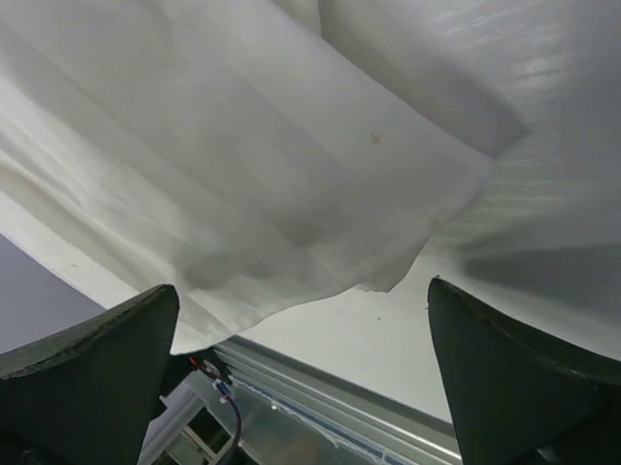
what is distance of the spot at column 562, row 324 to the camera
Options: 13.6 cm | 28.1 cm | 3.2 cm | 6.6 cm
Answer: 13.6 cm
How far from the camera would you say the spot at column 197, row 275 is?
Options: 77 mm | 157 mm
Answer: 157 mm
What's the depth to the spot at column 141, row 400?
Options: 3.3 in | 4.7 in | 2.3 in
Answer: 4.7 in
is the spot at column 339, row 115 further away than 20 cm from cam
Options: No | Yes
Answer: No
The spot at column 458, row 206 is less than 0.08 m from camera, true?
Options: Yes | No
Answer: No
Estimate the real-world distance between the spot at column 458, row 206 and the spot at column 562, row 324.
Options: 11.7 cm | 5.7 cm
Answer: 5.7 cm
